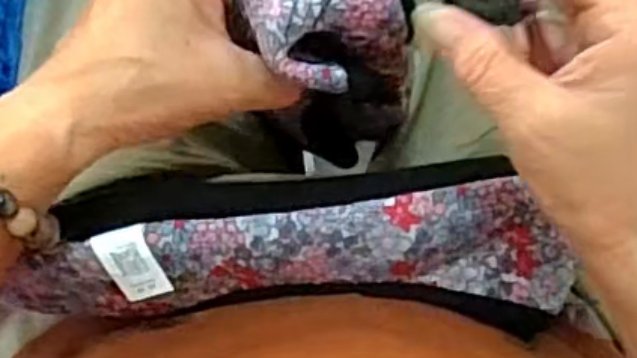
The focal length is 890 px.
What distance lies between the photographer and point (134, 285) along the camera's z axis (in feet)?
1.142

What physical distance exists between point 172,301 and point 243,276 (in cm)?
3.4

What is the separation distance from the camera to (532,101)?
28.8cm

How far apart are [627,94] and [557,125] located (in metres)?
0.025

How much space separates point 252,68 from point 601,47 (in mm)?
120

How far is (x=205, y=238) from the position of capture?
1.144 feet

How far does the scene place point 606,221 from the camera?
0.948 feet

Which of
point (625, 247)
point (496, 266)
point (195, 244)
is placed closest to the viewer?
point (625, 247)

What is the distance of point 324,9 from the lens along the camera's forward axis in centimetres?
29.7

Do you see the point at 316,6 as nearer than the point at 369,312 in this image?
Yes

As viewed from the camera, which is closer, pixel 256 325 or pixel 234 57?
pixel 234 57

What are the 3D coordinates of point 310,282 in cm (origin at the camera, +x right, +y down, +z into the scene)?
(-0.3, 4.3, 37.4)

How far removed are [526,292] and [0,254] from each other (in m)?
0.216

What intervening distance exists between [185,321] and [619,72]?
0.204 metres

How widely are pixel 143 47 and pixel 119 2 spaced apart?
21 millimetres

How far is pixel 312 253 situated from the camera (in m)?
0.361

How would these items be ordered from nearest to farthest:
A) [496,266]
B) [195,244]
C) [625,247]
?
[625,247] < [195,244] < [496,266]

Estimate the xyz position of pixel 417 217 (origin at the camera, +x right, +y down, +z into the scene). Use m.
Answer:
(0.040, 0.016, 0.363)

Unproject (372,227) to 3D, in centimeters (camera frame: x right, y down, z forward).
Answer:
(2.2, 2.0, 36.2)

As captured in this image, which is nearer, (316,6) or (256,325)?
(316,6)

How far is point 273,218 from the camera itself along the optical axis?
13.84 inches

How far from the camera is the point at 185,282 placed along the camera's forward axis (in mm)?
361

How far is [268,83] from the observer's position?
1.068 feet
